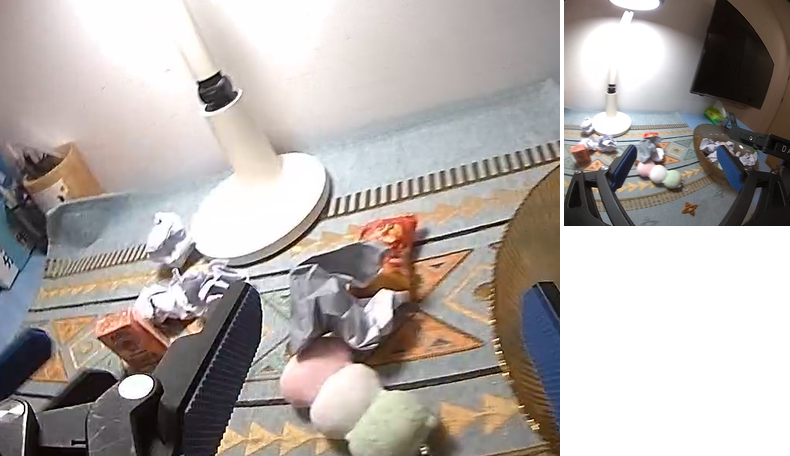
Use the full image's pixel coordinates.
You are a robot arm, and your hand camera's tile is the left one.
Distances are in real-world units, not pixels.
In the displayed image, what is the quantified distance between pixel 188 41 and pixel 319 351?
302 mm

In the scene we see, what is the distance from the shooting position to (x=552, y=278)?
0.778 ft

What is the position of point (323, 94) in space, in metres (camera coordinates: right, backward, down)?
(0.045, -0.502, -0.145)

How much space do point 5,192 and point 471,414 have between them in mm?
654

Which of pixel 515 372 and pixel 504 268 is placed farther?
pixel 504 268

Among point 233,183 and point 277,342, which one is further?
point 233,183

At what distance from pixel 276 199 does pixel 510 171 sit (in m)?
0.23

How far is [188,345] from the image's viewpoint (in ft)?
0.33

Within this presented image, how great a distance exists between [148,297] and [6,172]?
455 mm

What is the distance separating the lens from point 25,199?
0.63m

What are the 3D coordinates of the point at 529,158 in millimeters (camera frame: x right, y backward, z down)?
(221, -377, -59)

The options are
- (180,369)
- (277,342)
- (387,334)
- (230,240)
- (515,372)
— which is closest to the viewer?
(180,369)

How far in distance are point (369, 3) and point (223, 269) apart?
0.943ft

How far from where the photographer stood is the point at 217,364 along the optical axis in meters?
0.10

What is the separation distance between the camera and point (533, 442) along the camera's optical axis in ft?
0.71

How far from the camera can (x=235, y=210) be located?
49.8 centimetres

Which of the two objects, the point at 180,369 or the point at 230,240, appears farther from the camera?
the point at 230,240

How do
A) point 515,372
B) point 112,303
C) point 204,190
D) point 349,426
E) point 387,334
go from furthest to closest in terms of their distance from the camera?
point 204,190
point 112,303
point 387,334
point 349,426
point 515,372

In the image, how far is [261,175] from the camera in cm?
50.2

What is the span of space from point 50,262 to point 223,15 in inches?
16.37

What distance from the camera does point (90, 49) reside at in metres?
0.53

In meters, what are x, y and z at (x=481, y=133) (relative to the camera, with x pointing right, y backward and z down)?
(0.200, -0.435, -0.093)

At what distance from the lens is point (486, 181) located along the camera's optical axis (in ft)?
1.26
